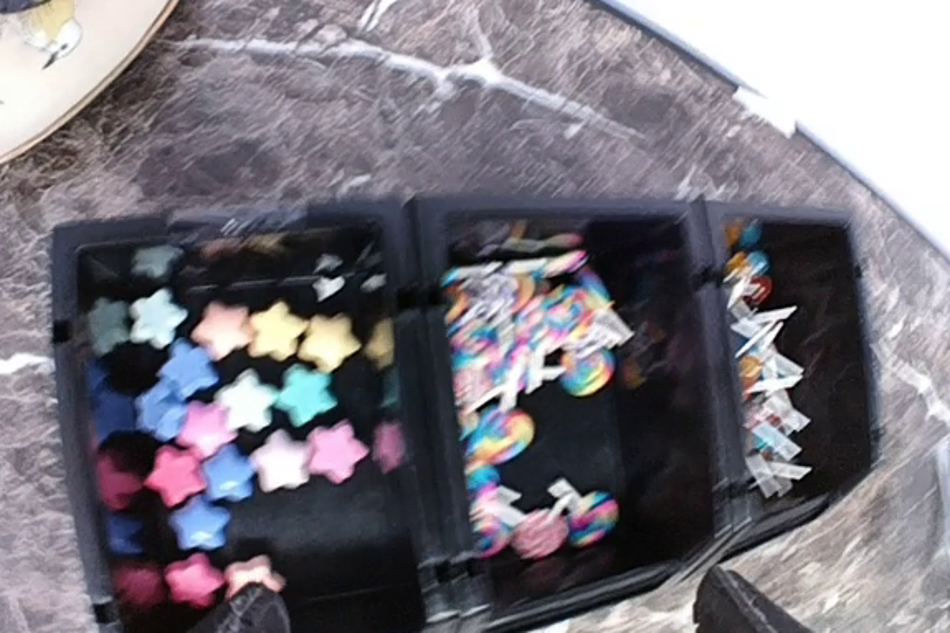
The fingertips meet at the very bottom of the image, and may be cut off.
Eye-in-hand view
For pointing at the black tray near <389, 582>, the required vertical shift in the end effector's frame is down.
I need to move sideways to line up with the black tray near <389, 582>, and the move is 4.4 cm to the left.
